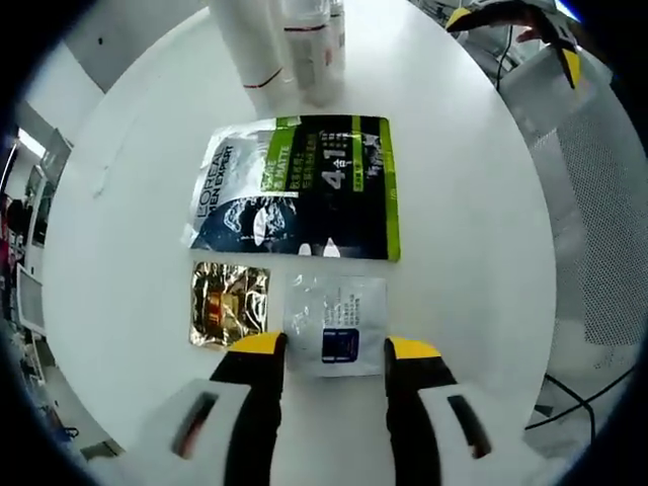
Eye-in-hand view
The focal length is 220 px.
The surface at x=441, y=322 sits 4.9 in from the camera.
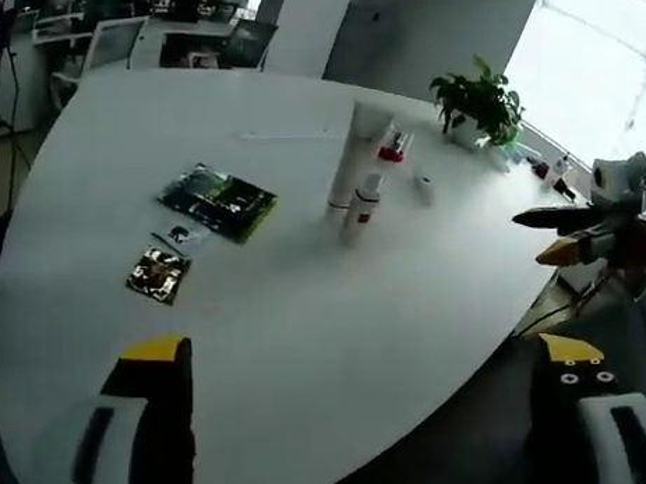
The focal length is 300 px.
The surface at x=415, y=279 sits 15.8 in from the camera.
